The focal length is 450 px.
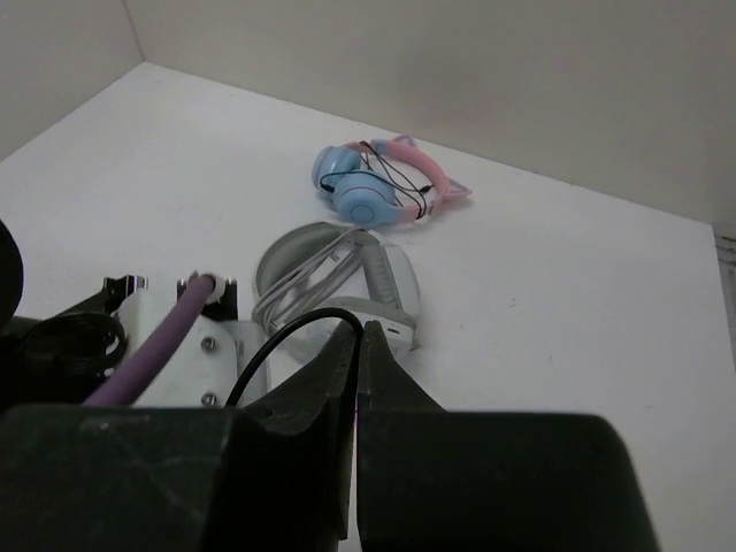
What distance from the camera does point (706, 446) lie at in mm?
510

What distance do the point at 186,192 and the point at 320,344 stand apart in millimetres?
367

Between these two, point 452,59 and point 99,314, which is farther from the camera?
point 452,59

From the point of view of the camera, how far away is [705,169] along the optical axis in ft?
2.220

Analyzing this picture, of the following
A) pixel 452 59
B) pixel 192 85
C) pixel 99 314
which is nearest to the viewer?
pixel 99 314

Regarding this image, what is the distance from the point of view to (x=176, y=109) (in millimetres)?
807

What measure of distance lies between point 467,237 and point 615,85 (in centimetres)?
29.7

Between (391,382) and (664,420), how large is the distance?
568 millimetres

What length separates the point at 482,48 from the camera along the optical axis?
659mm

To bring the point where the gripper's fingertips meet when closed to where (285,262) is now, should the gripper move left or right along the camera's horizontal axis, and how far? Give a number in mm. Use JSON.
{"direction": "left", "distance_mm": 114}

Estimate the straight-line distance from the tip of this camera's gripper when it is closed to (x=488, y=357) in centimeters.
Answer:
44.1

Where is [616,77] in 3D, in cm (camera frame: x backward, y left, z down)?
(-62.4, -33.3, -27.2)

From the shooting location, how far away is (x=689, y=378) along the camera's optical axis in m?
0.563

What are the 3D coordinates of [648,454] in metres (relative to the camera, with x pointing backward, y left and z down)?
(-0.499, -0.302, 0.204)

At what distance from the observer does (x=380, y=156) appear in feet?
2.407

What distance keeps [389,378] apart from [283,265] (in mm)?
508

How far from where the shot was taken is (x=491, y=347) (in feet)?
1.855

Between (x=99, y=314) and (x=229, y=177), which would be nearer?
(x=99, y=314)

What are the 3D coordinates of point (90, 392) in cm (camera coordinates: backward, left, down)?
(-19.2, 12.3, 5.2)

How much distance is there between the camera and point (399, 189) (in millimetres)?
676

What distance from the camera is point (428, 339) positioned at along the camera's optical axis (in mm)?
565

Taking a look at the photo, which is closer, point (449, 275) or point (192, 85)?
point (449, 275)

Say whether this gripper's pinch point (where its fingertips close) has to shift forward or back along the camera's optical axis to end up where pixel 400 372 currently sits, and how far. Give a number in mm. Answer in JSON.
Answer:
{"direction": "back", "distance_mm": 52}

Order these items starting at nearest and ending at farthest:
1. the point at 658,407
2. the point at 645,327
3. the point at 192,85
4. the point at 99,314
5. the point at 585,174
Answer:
the point at 99,314
the point at 658,407
the point at 645,327
the point at 585,174
the point at 192,85

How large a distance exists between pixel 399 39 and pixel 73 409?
0.755m

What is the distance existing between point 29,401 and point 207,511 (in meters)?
0.195

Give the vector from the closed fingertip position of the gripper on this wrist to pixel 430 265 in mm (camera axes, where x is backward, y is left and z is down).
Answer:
(-489, -80, -30)
